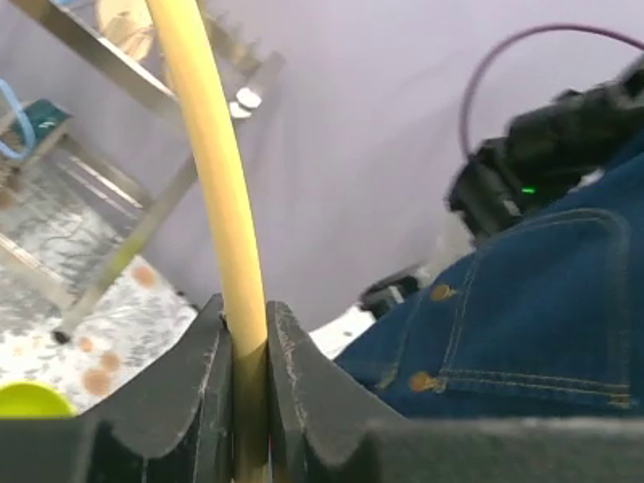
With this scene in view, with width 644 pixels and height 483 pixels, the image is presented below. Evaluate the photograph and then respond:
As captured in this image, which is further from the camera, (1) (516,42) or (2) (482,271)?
(1) (516,42)

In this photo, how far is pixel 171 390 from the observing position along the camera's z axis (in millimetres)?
87

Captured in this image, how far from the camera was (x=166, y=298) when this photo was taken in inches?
37.93

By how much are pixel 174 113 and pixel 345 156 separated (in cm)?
31.3

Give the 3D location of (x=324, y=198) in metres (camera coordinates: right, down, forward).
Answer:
(0.002, -0.061, 0.909)

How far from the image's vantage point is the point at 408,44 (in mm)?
784

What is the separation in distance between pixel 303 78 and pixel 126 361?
447mm

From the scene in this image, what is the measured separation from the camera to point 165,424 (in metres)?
0.074

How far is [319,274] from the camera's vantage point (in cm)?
97.1

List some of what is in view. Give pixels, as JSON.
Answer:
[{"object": "yellow hanger", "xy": [185, 82]}]

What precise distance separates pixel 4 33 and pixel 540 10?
76.0 centimetres

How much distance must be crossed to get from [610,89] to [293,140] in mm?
489

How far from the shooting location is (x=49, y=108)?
2.766 ft

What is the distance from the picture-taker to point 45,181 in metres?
0.937

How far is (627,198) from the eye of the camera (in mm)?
406

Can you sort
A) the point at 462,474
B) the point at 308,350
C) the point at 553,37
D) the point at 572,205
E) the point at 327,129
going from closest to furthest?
the point at 462,474 < the point at 308,350 < the point at 572,205 < the point at 553,37 < the point at 327,129

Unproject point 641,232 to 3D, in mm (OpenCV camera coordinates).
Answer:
(185, -5, 387)

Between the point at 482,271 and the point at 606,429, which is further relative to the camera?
the point at 482,271
